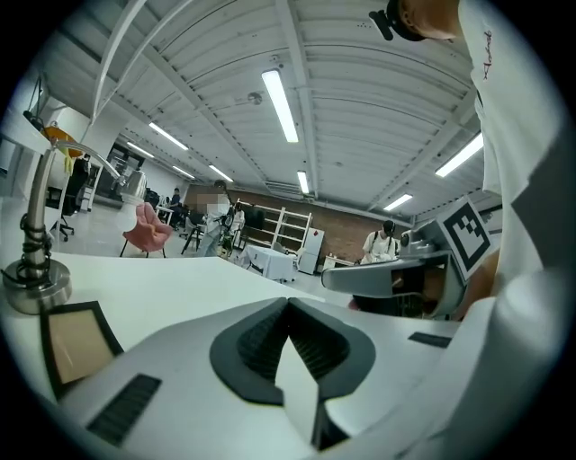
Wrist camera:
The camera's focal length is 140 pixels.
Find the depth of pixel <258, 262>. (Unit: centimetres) approx. 202 cm
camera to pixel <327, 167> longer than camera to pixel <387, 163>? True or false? true
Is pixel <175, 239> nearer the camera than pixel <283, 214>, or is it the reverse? pixel <175, 239>
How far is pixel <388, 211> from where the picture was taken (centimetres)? approx. 403 cm
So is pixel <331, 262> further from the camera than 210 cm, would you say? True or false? true
